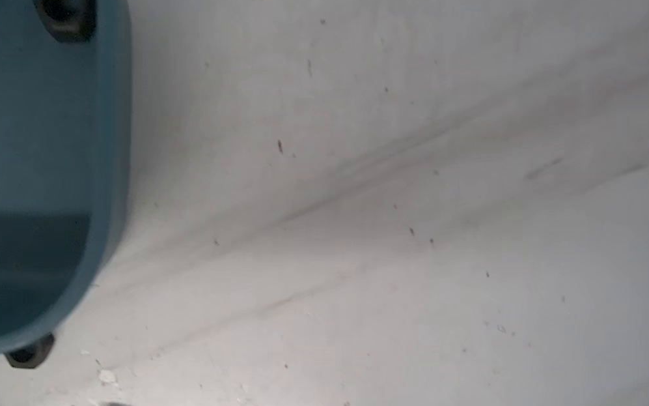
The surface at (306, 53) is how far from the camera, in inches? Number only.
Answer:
7.9
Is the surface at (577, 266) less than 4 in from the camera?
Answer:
No
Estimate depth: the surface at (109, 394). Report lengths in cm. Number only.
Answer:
18.1
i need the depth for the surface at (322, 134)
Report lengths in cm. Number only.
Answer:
20.1
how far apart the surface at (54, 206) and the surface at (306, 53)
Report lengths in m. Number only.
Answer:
0.127
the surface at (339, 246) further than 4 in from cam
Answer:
Yes
